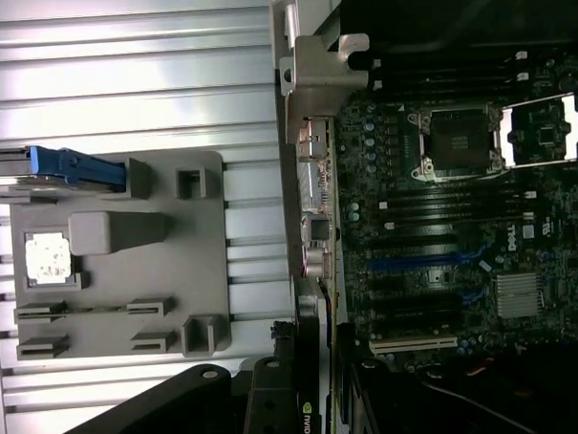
Of point [325, 70] and the board seen at [438, 210], the more remote from the camera is the board seen at [438, 210].
The camera is separated from point [22, 348] by 0.36m.
The distance from the camera to point [396, 97] comes out to 0.37m.
